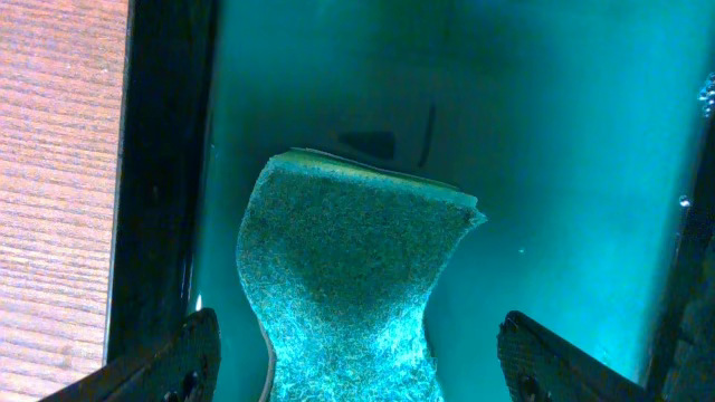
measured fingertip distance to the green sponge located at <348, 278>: 0.6 in
